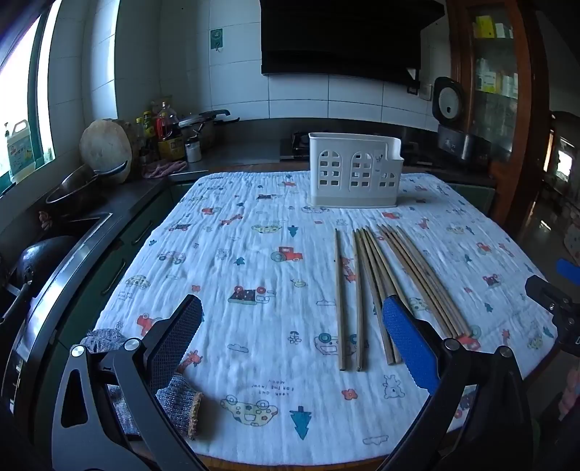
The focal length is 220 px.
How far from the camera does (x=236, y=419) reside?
13.9 centimetres

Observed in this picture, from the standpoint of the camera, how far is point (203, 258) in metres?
0.32

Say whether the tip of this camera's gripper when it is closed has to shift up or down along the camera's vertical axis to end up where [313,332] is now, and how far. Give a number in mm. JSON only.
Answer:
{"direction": "down", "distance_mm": 68}

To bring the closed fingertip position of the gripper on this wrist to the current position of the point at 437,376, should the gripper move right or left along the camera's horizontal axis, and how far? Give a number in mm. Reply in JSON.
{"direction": "right", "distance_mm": 49}

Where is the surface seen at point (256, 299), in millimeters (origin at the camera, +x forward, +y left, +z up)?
(259, 43, -78)

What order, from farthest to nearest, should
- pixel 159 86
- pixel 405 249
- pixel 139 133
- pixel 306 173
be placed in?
pixel 159 86 → pixel 139 133 → pixel 306 173 → pixel 405 249

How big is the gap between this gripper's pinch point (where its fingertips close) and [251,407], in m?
0.12

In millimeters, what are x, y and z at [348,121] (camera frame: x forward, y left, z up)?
(1124, -318, 637)

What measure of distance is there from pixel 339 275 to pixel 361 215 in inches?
7.15

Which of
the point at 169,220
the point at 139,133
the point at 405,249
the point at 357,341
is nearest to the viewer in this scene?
the point at 357,341

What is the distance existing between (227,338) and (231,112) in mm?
1215

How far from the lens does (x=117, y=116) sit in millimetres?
651

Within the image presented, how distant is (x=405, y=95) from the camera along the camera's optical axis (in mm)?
1034

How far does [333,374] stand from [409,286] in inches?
6.21

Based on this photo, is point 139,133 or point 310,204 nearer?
point 310,204

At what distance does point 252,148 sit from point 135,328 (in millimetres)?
948

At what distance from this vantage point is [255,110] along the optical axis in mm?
1098

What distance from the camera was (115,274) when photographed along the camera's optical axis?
451 mm

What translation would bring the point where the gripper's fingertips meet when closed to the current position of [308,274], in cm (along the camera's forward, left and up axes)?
(16.2, -2.1, -1.8)

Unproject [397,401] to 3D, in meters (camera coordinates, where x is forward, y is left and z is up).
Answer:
(0.145, -0.096, -0.153)

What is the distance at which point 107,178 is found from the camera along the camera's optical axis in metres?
0.68

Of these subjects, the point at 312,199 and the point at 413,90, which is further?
the point at 413,90

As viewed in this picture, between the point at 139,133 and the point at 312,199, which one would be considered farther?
the point at 139,133

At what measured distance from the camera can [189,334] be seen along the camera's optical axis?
0.292ft

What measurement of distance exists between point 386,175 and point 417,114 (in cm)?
110.4

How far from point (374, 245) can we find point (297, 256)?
122mm

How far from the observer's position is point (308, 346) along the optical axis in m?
0.20
